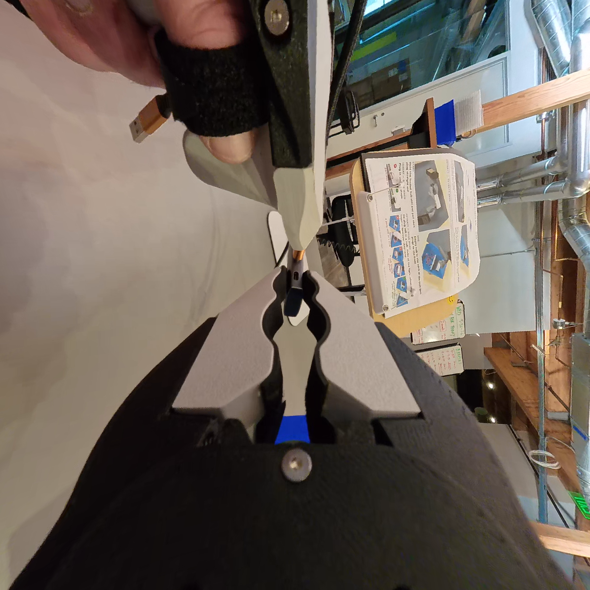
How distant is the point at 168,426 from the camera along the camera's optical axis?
0.196ft

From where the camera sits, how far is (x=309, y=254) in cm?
65.0

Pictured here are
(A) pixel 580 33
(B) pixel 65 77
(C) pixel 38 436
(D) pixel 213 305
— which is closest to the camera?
(C) pixel 38 436

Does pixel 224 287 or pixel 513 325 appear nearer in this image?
pixel 224 287

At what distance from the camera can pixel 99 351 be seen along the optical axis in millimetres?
177

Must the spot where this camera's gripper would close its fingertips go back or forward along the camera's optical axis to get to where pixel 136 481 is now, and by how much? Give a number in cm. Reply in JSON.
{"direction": "back", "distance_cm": 10.5}

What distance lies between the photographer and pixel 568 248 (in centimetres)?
308.4

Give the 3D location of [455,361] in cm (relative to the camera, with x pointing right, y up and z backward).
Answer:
(107.9, -44.9, -166.3)

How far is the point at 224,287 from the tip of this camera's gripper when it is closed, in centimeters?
18.6

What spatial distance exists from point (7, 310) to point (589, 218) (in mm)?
4737

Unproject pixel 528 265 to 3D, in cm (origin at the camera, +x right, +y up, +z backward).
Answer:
(364.3, 45.8, -386.4)

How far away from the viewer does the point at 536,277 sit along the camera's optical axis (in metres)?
3.819

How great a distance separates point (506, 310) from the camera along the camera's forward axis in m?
4.130

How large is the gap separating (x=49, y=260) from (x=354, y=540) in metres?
0.213

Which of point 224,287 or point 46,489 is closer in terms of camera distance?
point 46,489

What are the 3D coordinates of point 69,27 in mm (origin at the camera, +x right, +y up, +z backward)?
(-79, 94, -87)

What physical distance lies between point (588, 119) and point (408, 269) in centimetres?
309.6

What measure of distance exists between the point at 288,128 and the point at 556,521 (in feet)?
24.578

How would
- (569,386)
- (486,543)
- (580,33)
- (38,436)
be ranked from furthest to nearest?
1. (569,386)
2. (580,33)
3. (38,436)
4. (486,543)

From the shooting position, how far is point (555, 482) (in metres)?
4.423

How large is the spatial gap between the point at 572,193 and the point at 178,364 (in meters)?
3.576

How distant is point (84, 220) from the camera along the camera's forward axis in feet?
0.588

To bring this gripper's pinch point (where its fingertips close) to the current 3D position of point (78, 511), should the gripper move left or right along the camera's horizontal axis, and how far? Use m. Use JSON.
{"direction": "left", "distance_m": 0.041}

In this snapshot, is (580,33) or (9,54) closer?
(9,54)

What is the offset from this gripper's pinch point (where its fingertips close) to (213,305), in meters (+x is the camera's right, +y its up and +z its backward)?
(-0.097, -0.027, -0.139)

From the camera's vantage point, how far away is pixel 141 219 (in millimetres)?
221

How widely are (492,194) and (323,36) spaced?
16.091ft
